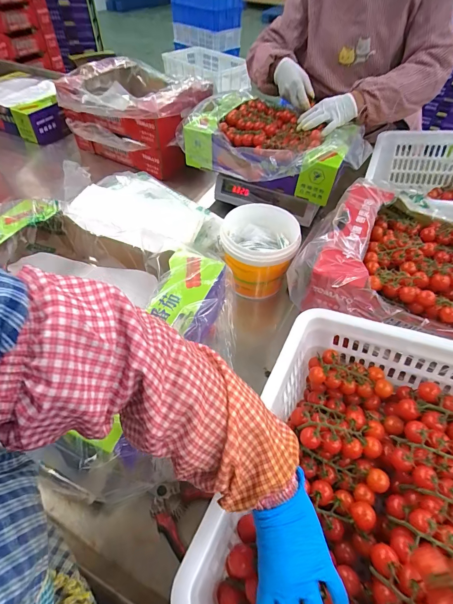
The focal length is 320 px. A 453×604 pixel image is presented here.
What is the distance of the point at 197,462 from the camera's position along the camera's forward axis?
264 mm

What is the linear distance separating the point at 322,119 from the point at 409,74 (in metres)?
0.239

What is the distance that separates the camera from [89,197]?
0.887m

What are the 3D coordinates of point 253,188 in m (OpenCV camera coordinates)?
(0.074, -0.311, 0.878)

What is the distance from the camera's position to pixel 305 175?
2.442 feet

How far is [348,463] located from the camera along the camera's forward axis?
443 millimetres

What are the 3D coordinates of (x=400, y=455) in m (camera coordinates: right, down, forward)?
(0.224, 0.197, 0.412)

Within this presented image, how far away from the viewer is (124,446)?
1.066ft

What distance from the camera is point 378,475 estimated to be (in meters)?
0.412

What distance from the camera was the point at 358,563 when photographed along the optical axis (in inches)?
16.14

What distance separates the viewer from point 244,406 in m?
0.277

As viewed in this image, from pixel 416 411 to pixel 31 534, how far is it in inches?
18.54

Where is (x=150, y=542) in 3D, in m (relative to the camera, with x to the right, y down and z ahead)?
(-0.106, 0.338, 0.451)

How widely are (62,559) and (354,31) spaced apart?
1.241 metres

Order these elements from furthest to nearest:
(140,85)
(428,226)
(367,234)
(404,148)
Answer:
(140,85) → (404,148) → (428,226) → (367,234)

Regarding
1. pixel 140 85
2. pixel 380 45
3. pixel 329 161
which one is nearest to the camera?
pixel 329 161

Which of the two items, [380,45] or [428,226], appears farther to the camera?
[380,45]

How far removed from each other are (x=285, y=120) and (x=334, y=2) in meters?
0.385

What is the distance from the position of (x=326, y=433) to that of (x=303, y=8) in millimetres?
1163

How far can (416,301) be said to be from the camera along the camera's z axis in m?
0.497

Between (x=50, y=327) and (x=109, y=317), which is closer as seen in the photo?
(x=50, y=327)

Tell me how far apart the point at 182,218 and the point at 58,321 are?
690 millimetres
